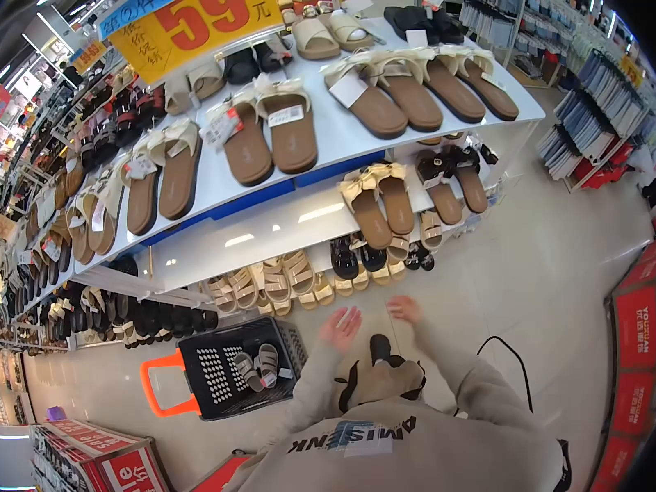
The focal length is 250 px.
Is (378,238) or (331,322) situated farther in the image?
(378,238)

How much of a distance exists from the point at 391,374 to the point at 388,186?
498mm

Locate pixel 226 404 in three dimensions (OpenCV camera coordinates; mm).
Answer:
(-469, 751, 958)

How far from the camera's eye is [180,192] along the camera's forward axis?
36.6 centimetres

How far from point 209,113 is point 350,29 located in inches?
15.08

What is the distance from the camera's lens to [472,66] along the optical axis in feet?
1.28

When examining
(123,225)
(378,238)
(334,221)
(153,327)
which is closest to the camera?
(123,225)

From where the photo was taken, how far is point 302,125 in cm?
37.5

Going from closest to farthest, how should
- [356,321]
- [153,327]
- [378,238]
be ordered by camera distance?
[356,321]
[378,238]
[153,327]

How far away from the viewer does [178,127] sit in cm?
36.9

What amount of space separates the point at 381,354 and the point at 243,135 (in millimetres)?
1327

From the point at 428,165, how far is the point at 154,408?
122.9 cm

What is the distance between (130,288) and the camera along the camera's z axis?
2.165 ft

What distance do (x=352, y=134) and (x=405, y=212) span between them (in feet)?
1.08

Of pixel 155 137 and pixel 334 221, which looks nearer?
pixel 155 137

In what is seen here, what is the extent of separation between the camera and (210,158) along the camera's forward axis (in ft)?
1.36

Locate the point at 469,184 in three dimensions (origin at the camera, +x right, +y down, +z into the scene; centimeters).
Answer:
(41.7, -18.2, 64.6)

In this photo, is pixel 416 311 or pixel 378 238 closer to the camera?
pixel 416 311

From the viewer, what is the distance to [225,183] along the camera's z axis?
0.39 m

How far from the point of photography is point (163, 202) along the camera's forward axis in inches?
14.25

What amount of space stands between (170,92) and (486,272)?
1786 millimetres

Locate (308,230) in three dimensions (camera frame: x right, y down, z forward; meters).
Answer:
(-0.059, -0.048, 0.780)

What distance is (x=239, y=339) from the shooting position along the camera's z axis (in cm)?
138.3
